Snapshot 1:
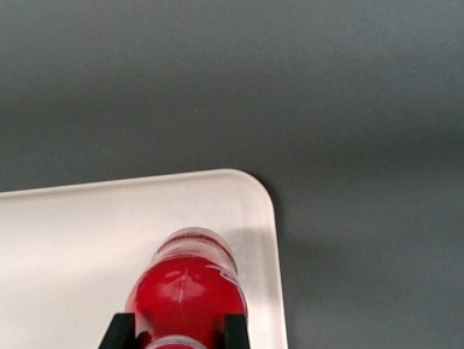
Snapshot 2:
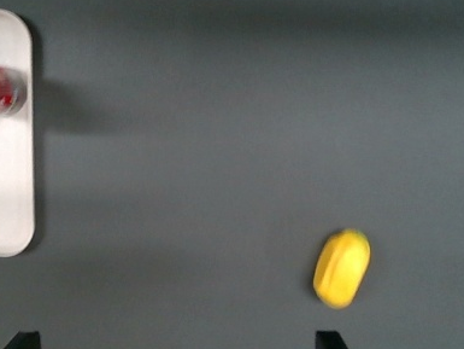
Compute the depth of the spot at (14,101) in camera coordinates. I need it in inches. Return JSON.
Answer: {"result_in": 18.4}
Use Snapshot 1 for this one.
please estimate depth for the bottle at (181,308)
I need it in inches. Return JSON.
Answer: {"result_in": 5.7}
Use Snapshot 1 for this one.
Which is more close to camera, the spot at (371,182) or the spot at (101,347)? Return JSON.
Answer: {"result": "spot at (101,347)"}
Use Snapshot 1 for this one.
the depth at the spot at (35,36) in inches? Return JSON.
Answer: {"result_in": 13.6}
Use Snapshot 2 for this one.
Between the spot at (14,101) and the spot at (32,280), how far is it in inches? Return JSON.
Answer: {"result_in": 8.0}
